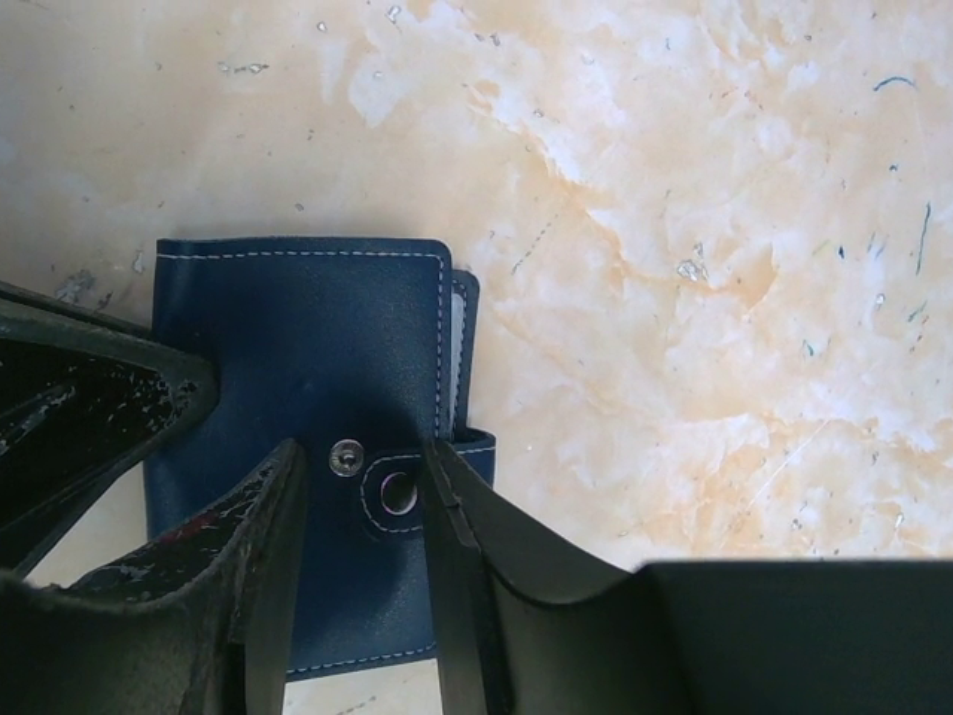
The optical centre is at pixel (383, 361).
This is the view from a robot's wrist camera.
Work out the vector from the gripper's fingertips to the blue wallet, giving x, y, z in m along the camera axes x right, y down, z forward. (-0.009, -0.030, -0.001)
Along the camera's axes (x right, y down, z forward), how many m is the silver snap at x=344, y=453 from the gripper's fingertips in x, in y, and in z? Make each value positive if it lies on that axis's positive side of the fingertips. (-0.005, 0.001, 0.004)
